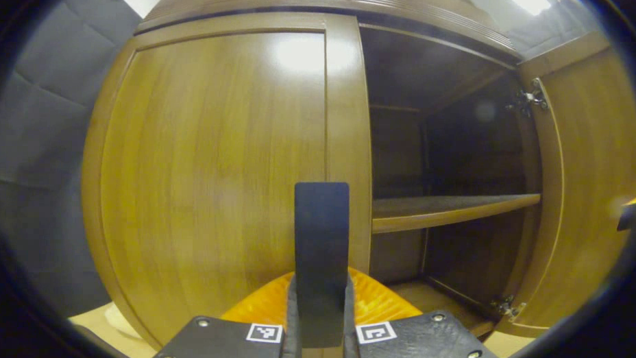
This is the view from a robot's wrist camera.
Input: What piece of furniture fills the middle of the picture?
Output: A wooden cabinet
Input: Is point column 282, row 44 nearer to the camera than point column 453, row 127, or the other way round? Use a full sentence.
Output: Of point column 282, row 44 and point column 453, row 127, the one nearer the lens is point column 282, row 44.
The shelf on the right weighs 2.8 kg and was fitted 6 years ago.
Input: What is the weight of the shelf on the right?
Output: 2.8 kg
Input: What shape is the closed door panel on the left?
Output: Rectangular
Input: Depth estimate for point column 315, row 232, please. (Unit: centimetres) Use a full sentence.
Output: Along the camera's viewing axis, point column 315, row 232 is 11.0 centimetres out.
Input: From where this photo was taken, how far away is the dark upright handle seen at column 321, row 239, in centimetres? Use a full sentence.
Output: Measured from the camera, the dark upright handle seen at column 321, row 239 is 11.0 centimetres away.
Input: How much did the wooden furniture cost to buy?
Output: The photo doesn't show what it cost, so I can't tell.
